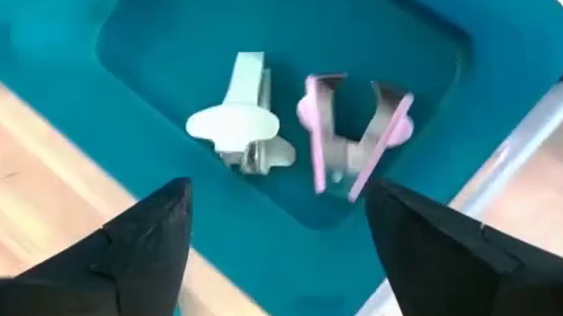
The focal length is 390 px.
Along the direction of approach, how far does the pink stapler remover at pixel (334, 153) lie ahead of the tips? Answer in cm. around 5.6 cm
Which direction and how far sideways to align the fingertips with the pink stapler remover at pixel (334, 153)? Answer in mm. 26 mm right
